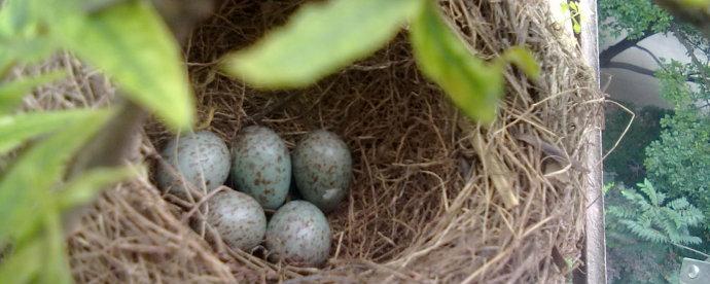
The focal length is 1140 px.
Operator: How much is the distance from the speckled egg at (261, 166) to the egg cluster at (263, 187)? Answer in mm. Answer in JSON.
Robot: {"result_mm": 8}
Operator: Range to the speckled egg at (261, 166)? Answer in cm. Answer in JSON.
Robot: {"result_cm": 37.9}
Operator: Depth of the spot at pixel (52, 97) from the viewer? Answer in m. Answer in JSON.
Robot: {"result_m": 0.275}
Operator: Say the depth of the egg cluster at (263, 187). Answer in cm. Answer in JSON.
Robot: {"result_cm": 38.1}
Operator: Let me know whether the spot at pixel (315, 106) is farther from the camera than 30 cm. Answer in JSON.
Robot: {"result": true}
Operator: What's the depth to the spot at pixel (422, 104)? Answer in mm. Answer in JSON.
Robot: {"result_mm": 377}
